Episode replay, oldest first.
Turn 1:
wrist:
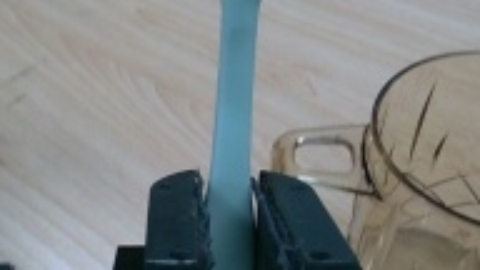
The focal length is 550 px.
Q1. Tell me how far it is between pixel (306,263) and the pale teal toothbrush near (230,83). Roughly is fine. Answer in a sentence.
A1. Pixel (306,263) and the pale teal toothbrush near (230,83) sit about 39 millimetres from each other.

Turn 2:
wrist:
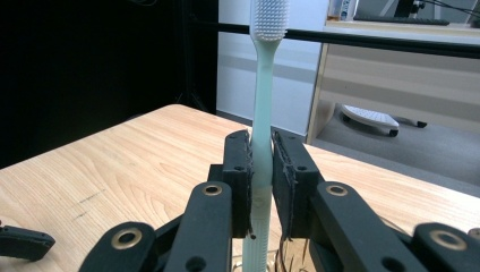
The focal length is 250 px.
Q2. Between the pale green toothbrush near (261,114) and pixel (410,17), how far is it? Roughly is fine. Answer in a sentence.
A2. The estimated distance from the pale green toothbrush near (261,114) to pixel (410,17) is 1872 millimetres.

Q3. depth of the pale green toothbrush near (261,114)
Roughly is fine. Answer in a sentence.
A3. The z-distance from the camera to the pale green toothbrush near (261,114) is 99 millimetres.

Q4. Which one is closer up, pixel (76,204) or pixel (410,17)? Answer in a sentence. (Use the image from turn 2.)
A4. Pixel (76,204) and pixel (410,17) differ in depth, and the closer of them is pixel (76,204).

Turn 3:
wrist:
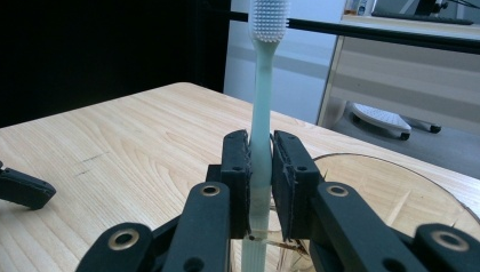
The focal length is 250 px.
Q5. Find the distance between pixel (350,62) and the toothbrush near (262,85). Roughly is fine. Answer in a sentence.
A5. The segment joining pixel (350,62) and the toothbrush near (262,85) has a length of 1398 millimetres.

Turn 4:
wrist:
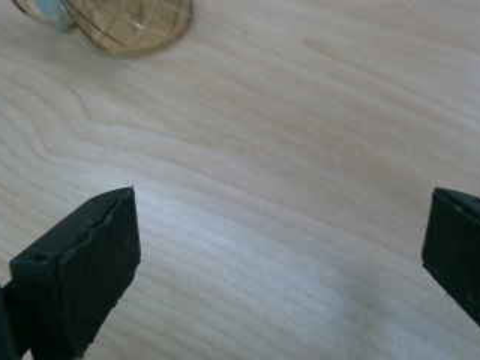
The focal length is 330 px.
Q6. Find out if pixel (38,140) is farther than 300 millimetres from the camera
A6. No

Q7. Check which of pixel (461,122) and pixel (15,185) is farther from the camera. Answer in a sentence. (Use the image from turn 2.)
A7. Of pixel (461,122) and pixel (15,185), the one farther from the camera is pixel (461,122).

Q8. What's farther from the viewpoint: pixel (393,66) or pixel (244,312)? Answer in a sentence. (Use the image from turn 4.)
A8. Between pixel (393,66) and pixel (244,312), the object deeper in the scene is pixel (393,66).

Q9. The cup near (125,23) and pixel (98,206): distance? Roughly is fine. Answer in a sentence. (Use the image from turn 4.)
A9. A string stretched from the cup near (125,23) to pixel (98,206) would measure 139 millimetres.

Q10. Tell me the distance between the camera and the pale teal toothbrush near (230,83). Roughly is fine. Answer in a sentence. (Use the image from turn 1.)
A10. The depth of the pale teal toothbrush near (230,83) is 101 millimetres.

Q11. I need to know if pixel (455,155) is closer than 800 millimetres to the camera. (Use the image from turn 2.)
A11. No

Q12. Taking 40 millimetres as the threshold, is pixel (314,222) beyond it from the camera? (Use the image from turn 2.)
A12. Yes

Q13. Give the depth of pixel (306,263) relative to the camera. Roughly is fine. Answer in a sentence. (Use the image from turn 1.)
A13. As far as I can tell, pixel (306,263) is 75 millimetres from the camera.

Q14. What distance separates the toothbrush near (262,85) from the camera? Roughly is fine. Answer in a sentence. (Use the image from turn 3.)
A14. The toothbrush near (262,85) has a depth from the camera of 98 millimetres.

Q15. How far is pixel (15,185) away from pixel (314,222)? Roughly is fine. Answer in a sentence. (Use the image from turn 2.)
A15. Measured point to point, pixel (15,185) and pixel (314,222) are 390 millimetres apart.

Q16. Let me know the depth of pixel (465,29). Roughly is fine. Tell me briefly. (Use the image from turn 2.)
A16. In camera coordinates, pixel (465,29) has a depth of 1070 millimetres.

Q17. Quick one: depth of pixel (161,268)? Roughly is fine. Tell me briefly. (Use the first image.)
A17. Measured from the camera, pixel (161,268) is 74 millimetres away.

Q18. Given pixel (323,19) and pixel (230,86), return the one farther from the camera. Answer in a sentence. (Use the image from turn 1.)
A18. Between pixel (323,19) and pixel (230,86), the greater distance from the camera belongs to pixel (323,19).

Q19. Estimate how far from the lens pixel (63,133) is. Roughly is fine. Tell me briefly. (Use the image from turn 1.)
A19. In camera coordinates, pixel (63,133) has a depth of 315 millimetres.

